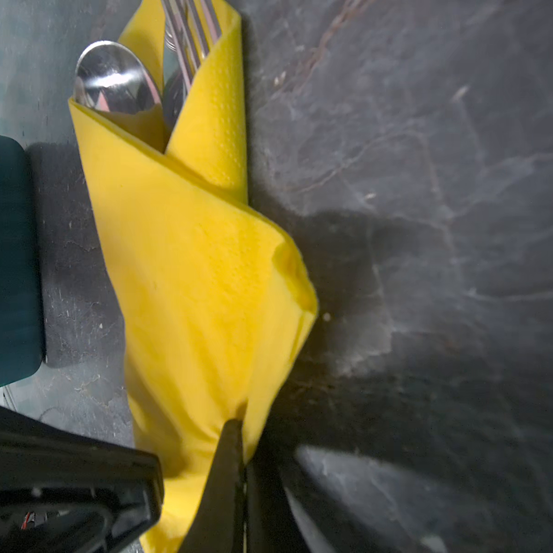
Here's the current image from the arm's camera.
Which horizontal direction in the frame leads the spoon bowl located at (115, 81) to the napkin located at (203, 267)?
right
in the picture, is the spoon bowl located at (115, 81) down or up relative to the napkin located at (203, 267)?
up
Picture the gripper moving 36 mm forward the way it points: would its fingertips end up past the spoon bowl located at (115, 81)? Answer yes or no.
no
